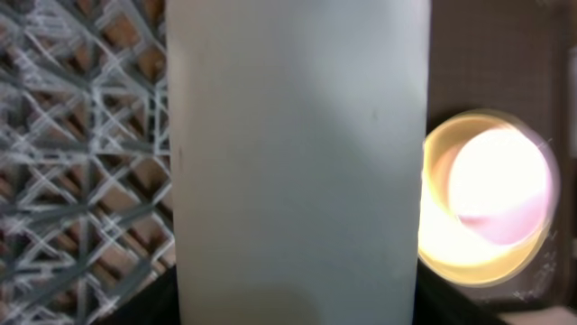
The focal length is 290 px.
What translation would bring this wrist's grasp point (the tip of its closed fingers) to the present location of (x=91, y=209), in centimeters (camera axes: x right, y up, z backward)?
(-17.8, -0.8, -16.5)

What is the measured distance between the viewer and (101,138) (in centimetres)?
26.1

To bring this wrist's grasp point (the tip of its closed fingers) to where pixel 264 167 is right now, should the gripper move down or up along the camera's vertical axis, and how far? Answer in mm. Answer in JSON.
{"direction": "up", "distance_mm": 33}

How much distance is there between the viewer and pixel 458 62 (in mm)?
340

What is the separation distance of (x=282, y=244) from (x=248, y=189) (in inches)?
0.54

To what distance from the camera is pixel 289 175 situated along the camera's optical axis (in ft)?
0.196

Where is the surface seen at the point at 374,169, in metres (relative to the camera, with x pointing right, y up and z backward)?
(0.018, -0.001, -0.062)

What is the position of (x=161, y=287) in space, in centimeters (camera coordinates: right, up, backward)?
(-3.5, -3.4, -8.0)

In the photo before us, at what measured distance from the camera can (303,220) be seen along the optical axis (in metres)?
0.061

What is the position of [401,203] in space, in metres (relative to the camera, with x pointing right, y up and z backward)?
(0.025, -0.009, -0.066)

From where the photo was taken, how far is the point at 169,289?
80 mm

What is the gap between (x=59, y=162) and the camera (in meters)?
0.256

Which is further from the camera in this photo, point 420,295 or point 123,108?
point 123,108

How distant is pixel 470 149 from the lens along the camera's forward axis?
32.2 centimetres

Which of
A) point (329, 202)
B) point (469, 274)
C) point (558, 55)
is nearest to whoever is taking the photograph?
point (329, 202)

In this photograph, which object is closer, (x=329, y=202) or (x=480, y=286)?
(x=329, y=202)

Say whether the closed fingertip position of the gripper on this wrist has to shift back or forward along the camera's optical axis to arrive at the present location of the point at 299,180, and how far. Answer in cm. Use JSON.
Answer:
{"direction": "back", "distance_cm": 3.5}

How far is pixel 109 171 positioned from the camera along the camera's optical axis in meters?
0.265

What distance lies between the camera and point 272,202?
2.37 inches

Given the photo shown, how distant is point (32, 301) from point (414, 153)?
0.333 meters

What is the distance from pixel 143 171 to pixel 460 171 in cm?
33.4

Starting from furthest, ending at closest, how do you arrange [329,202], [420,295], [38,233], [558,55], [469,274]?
[558,55] → [469,274] → [38,233] → [420,295] → [329,202]

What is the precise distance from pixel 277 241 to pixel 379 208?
0.023 metres

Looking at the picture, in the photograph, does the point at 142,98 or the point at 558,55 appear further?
the point at 558,55

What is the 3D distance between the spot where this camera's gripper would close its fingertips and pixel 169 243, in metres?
0.213

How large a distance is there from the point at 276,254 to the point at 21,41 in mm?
324

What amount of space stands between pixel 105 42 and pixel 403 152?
0.977 feet
